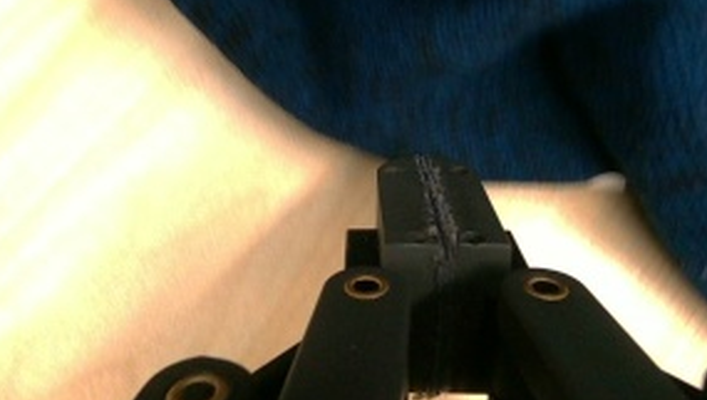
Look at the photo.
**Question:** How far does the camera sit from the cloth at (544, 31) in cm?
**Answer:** 11

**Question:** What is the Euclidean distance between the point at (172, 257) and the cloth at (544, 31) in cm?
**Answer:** 9

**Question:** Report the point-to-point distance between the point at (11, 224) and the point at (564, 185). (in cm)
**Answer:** 12

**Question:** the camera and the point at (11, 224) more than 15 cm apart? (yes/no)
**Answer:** no

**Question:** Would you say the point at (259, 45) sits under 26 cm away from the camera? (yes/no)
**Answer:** yes

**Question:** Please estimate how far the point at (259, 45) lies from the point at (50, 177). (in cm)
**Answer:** 5

